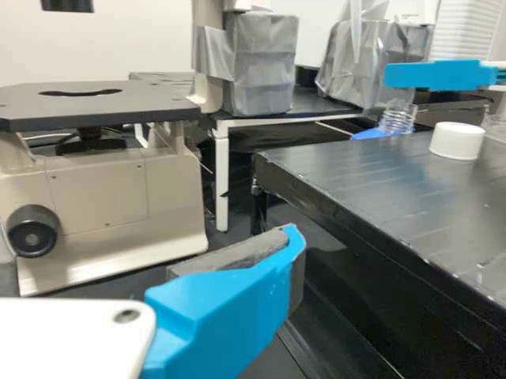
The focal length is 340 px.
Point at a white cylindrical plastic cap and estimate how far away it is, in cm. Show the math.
Location: (455, 140)
Edges: (452, 158), (461, 123)
Span in pixels = sqrt((461 - 452)^2 + (158 - 123)^2) = 36 px
Physical span ≈ 3.2 cm
Depth = focal length * physical span / span in pixels = 340 * 3.2 / 36 = 30.2 cm
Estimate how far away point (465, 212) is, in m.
0.211
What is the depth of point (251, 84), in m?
0.402
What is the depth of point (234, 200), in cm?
53.0
